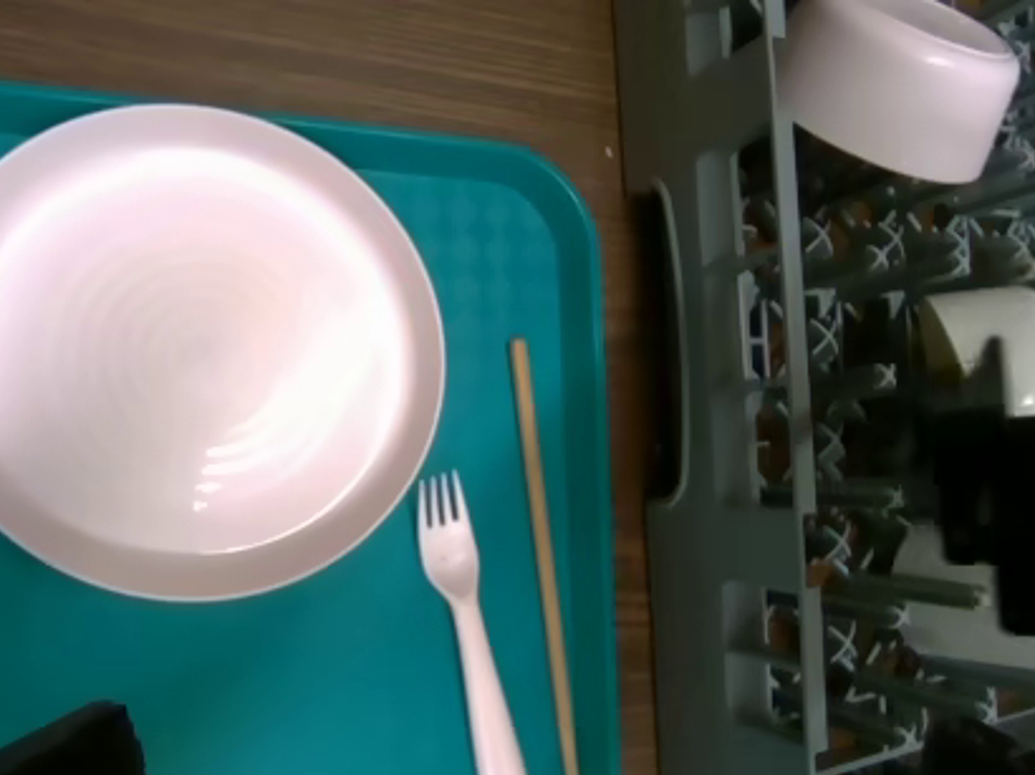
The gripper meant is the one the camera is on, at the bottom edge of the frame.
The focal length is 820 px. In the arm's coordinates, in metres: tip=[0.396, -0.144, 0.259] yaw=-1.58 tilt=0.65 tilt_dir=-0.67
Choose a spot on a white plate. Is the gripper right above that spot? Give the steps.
White plate: at (177, 349)
Where the gripper would land: (259, 563)
Offset right in the image ≈ -0.032 m
Offset up in the image ≈ 0.083 m
Image right, in the arm's axes = (cos(yaw), sin(yaw)) = (cos(-1.58), sin(-1.58)) = (-0.009, -1.000)
Image up, in the arm's axes = (-sin(yaw), cos(yaw)) = (1.000, -0.009)
Move = offset right * image right + offset up * image up = -0.032 * (-0.009, -1.000) + 0.083 * (1.000, -0.009) = (0.083, 0.031) m
New position = tip + move = (0.396, -0.144) + (0.083, 0.031) = (0.479, -0.113) m
Length of the move = sqrt(0.083^2 + 0.031^2) = 0.089 m
Lined up (within 0.02 m)? 0.089 >= 0.02, so no
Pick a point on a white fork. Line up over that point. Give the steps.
White fork: at (473, 644)
Where the gripper would land: (259, 563)
Offset right in the image ≈ 0.090 m
Offset up in the image ≈ -0.038 m
Image right, in the arm's axes = (cos(yaw), sin(yaw)) = (cos(-1.58), sin(-1.58)) = (-0.009, -1.000)
Image up, in the arm's axes = (-sin(yaw), cos(yaw)) = (1.000, -0.009)
Move = offset right * image right + offset up * image up = 0.090 * (-0.009, -1.000) + (-0.038) * (1.000, -0.009) = (-0.039, -0.090) m
New position = tip + move = (0.396, -0.144) + (-0.039, -0.090) = (0.357, -0.234) m
Length of the move = sqrt((-0.039)^2 + (-0.090)^2) = 0.098 m
Lined up to begin with (within 0.02 m)? 0.098 >= 0.02, so no
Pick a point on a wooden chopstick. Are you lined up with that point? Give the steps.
Wooden chopstick: at (546, 594)
Where the gripper would land: (259, 563)
Offset right in the image ≈ 0.128 m
Offset up in the image ≈ -0.019 m
Image right, in the arm's axes = (cos(yaw), sin(yaw)) = (cos(-1.58), sin(-1.58)) = (-0.009, -1.000)
Image up, in the arm's axes = (-sin(yaw), cos(yaw)) = (1.000, -0.009)
Move = offset right * image right + offset up * image up = 0.128 * (-0.009, -1.000) + (-0.019) * (1.000, -0.009) = (-0.020, -0.128) m
New position = tip + move = (0.396, -0.144) + (-0.020, -0.128) = (0.376, -0.272) m
Length of the move = sqrt((-0.020)^2 + (-0.128)^2) = 0.130 m
Lined up (within 0.02 m)? 0.130 >= 0.02, so no
